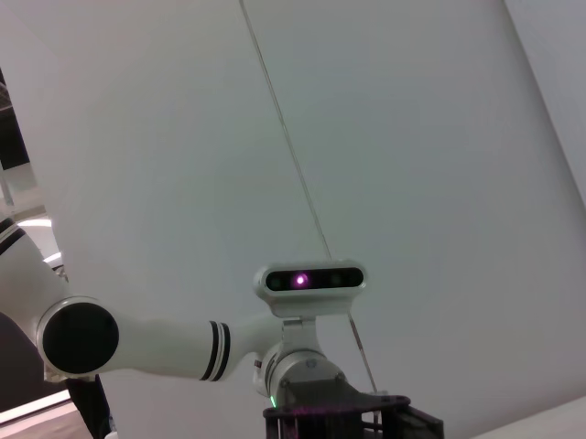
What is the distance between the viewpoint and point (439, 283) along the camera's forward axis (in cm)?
81.7

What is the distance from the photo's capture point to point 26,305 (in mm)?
492

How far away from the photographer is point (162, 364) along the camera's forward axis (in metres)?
0.522

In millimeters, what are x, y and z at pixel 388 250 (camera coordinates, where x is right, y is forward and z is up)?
(133, 822, -43)

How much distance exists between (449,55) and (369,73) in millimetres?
119

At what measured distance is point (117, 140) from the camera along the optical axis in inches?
33.43

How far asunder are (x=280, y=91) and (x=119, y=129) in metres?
0.252

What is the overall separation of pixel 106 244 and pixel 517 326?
0.621 m

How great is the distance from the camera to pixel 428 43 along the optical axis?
0.826 m

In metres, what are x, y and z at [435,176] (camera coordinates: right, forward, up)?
(0.201, 0.821, 0.066)

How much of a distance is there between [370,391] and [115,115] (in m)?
0.565

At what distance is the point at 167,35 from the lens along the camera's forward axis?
2.786 ft

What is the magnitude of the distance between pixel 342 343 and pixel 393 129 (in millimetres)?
327

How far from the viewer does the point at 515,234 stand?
0.813 metres

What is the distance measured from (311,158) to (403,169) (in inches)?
5.40

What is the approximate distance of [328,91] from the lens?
833 mm

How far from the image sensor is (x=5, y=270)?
1.578 ft

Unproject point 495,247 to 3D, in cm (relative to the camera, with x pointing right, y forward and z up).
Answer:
(28.7, 81.4, -3.8)
